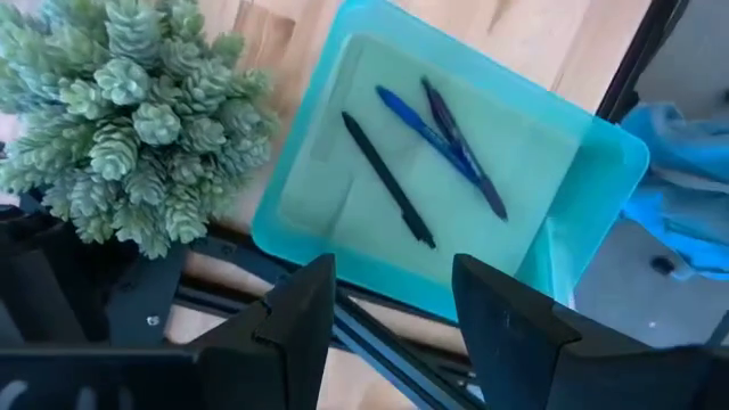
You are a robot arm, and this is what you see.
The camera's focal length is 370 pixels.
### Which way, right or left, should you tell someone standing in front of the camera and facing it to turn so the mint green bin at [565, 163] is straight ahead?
Left.

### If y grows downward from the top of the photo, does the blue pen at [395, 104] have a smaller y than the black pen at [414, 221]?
Yes.

